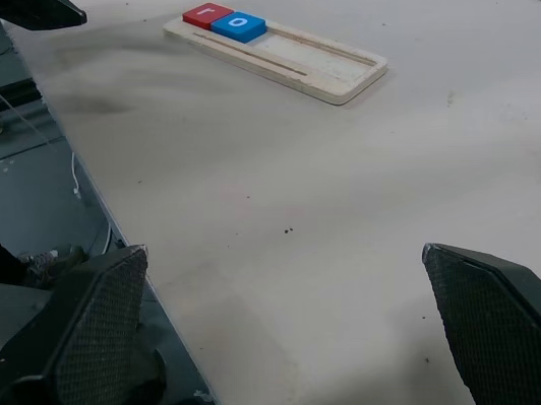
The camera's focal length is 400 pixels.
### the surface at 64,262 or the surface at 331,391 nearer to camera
the surface at 331,391

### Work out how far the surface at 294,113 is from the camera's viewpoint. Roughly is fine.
about 0.23 metres

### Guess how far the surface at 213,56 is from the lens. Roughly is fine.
about 0.29 metres

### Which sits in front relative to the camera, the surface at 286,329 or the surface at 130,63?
the surface at 286,329

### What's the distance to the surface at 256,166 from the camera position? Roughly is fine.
about 0.20 metres

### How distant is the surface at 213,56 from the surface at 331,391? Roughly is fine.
about 0.24 metres

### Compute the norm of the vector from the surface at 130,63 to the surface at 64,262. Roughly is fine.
about 0.87 metres

